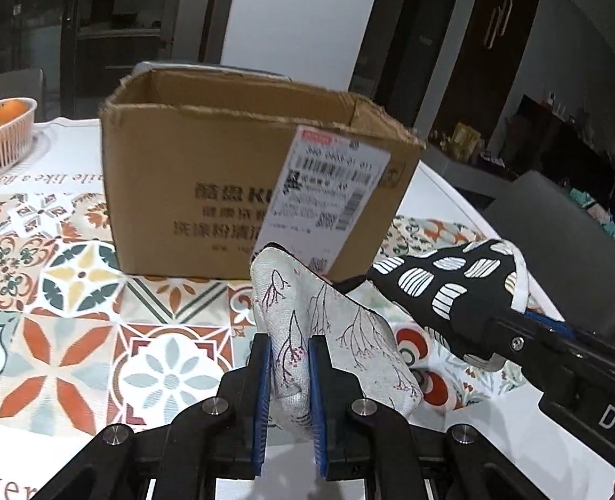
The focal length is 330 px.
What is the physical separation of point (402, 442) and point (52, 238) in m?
0.349

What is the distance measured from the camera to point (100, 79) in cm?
245.8

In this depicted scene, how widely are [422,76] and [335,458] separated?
3.168 meters

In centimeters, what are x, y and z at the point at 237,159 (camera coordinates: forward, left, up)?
(20.9, 4.6, 6.0)

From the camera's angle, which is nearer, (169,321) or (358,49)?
(169,321)

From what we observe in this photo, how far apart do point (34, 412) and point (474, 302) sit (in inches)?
10.42

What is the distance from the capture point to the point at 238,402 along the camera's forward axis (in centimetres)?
7.8

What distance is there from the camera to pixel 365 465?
6.1cm

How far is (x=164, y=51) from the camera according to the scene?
1294 millimetres

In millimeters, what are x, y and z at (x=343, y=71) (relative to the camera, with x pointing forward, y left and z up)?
(1332, -171, 810)

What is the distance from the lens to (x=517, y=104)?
2332 millimetres

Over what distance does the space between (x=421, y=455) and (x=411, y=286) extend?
104 millimetres

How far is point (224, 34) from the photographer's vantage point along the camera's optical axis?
3.685ft

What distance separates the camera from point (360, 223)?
26.9 cm

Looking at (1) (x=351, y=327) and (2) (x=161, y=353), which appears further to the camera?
(2) (x=161, y=353)

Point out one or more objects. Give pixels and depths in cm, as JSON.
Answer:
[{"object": "open cardboard box", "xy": [250, 176], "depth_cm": 21.9}, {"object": "patterned tile runner", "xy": [26, 304], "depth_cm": 19.7}]

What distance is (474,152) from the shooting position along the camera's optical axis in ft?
7.498

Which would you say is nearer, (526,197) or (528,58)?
(526,197)
